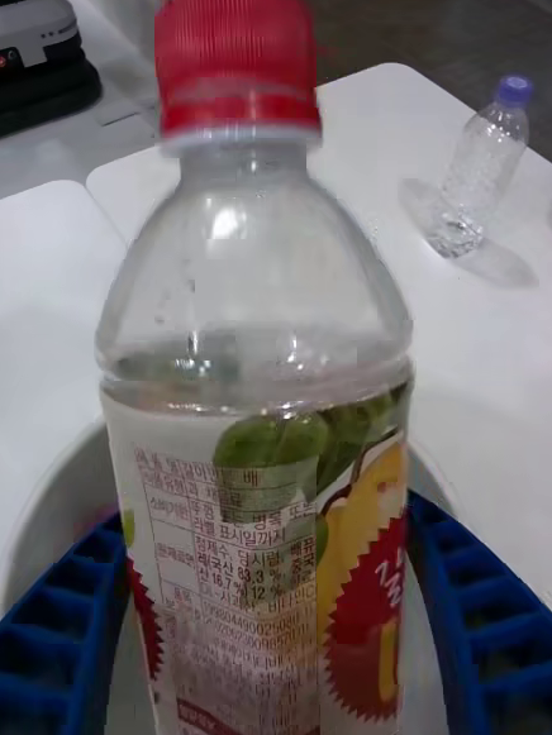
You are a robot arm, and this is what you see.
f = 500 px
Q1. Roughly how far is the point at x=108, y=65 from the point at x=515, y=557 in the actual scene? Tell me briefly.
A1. About 254.2 cm apart.

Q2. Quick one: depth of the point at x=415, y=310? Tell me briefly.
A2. It's about 58.0 cm away.

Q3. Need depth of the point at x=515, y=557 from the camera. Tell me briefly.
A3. About 44.1 cm from the camera.

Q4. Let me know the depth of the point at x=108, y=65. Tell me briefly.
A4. 221.3 cm or so.

